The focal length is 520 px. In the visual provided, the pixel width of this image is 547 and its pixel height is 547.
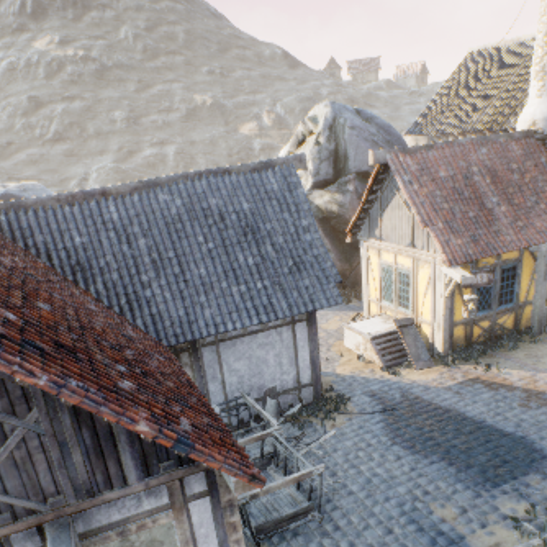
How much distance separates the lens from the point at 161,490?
6401 mm

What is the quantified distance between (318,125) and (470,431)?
15.8 m

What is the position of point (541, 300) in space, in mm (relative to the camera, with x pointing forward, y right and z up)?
(16215, 8064, -932)

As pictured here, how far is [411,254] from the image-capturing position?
1593 cm

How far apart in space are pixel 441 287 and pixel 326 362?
13.2 ft

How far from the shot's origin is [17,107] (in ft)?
240

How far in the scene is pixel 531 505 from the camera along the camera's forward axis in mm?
8893

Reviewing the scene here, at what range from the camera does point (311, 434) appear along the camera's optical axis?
1220cm

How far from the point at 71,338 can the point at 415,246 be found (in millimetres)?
11532

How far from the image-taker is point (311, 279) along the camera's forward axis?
1238cm

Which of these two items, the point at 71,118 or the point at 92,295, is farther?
the point at 71,118

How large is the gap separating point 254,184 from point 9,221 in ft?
18.2

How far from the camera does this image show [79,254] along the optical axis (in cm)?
1134

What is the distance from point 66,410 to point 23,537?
74.4 inches

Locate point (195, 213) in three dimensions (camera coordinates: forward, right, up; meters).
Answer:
(12.41, -1.80, 1.27)

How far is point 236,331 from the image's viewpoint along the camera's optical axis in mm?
12322

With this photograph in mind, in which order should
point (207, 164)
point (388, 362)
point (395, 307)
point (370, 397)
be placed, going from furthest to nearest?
1. point (207, 164)
2. point (395, 307)
3. point (388, 362)
4. point (370, 397)

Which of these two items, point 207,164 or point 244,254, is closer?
point 244,254

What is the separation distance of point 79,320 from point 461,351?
1152cm

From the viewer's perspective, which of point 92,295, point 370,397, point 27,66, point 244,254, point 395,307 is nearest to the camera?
point 92,295

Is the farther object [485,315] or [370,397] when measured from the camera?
[485,315]

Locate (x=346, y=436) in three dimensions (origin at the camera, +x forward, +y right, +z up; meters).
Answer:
(11.98, 1.72, -3.89)

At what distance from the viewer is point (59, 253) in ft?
36.9
